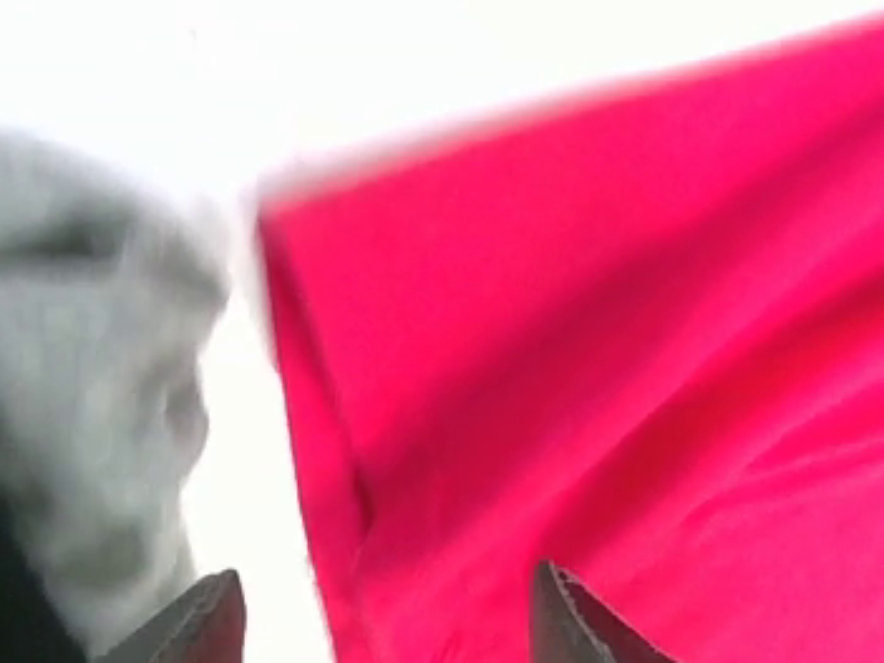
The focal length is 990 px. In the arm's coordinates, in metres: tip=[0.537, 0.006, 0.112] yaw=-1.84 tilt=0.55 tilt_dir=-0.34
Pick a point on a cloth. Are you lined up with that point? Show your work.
Cloth: pixel (789, 339)
Where the gripper would land: (367, 420)
Gap right in the picture ≈ 0.099 m
Gap up in the picture ≈ 0.019 m
Picture right, in the arm's axes = (cos(yaw), sin(yaw)) = (cos(-1.84), sin(-1.84)) = (-0.266, -0.964)
Picture up, in the arm's axes = (-sin(yaw), cos(yaw)) = (0.964, -0.266)
Move = gap right * picture right + gap up * picture up = 0.099 * (-0.266, -0.964) + 0.019 * (0.964, -0.266) = (-0.008, -0.100) m
New position = tip + move = (0.537, 0.006) + (-0.008, -0.100) = (0.529, -0.094) m
Distance to move = sqrt((-0.008)^2 + (-0.100)^2) = 0.100 m
Lined up (within 0.02 m)? 0.100 >= 0.02, so no
